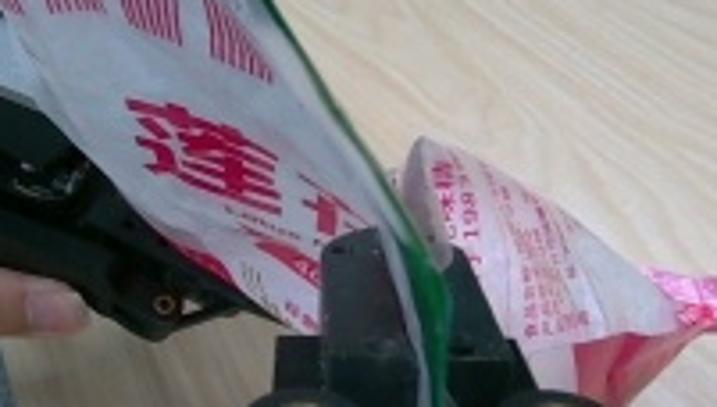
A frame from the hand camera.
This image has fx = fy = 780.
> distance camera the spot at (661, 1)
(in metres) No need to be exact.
The camera is separated from the spot at (661, 1) by 0.41 m.
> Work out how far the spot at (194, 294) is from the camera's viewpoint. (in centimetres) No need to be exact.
From the lens, the spot at (194, 294) is about 21 cm away.
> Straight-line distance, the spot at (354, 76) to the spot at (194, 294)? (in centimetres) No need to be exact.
From the spot at (354, 76) to the spot at (194, 294) it is 23 cm.
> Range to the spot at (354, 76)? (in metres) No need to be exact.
In camera coordinates, the spot at (354, 76) has a depth of 0.41 m.
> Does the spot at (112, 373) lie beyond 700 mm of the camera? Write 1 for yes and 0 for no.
0
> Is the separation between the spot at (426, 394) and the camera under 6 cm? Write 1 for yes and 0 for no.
0
